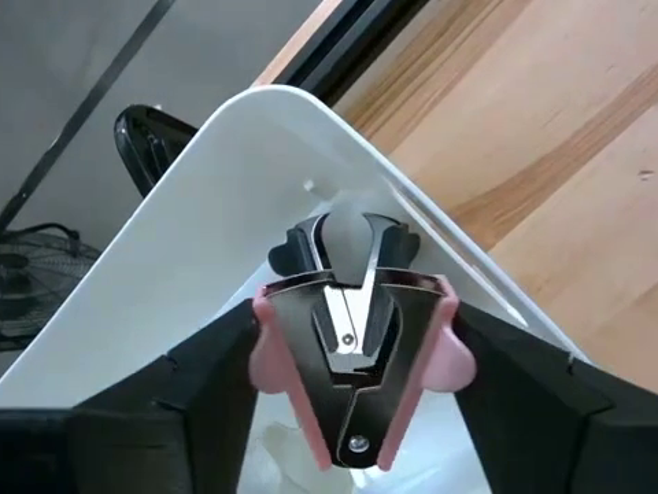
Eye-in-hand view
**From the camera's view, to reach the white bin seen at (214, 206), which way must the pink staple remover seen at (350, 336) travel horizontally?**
left

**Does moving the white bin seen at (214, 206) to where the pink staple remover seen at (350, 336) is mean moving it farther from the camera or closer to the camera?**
closer

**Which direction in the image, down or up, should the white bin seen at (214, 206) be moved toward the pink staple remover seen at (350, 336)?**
down

